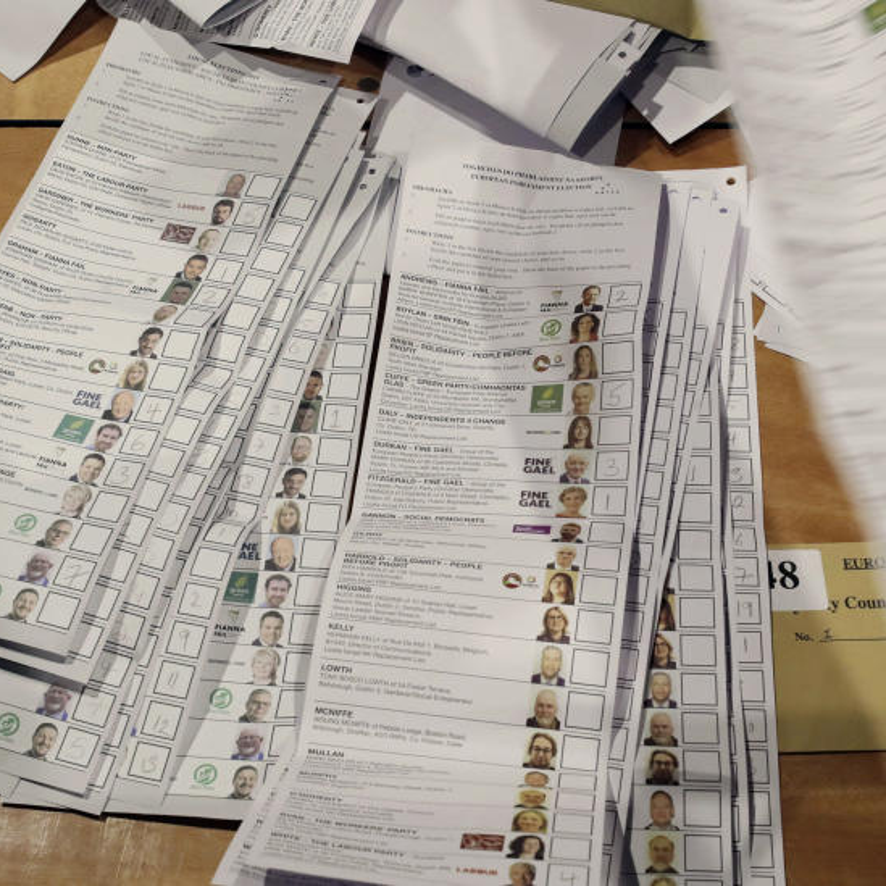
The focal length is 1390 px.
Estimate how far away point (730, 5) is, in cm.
53.6
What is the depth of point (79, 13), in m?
1.08
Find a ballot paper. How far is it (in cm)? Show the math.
Position in the image: (476, 533)
Endpoints: (412, 875), (547, 158)
Span in the image = √((547 - 412)² + (875 - 158)²) = 730 px
Actual span ≈ 45.0 cm
Depth = focal length × actual span / span in the image = 1390 × 45.0 / 730 = 85.7 cm
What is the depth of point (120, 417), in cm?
89.5
